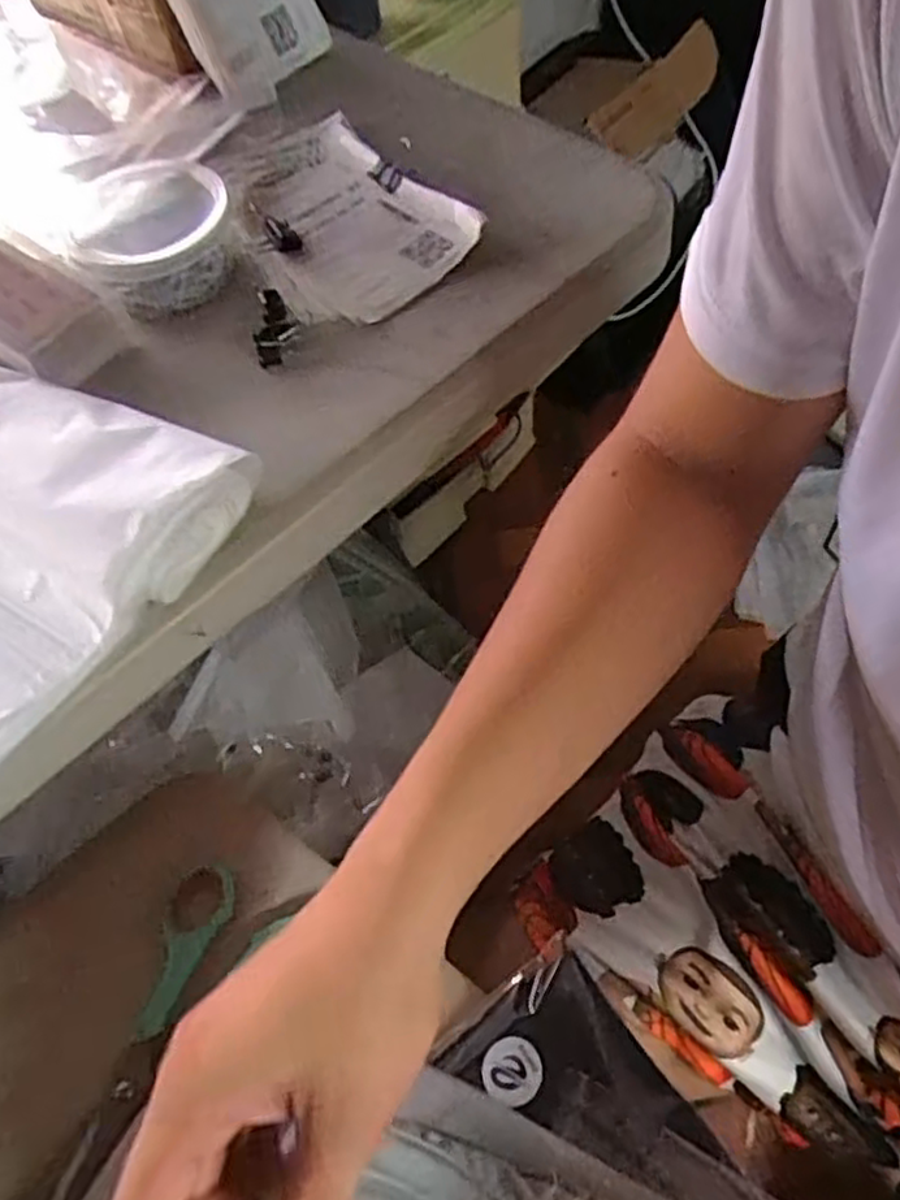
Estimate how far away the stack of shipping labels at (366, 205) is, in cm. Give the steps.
Opposite edges: (223, 144), (430, 289)
Real size ≈ 15.5 cm
Apparent size = √((430 - 223)² + (289 - 144)²) = 253 px
Focal length ≈ 820 px
Depth = focal length · real size / apparent size = 820 · 15.5 / 253 = 50.2 cm
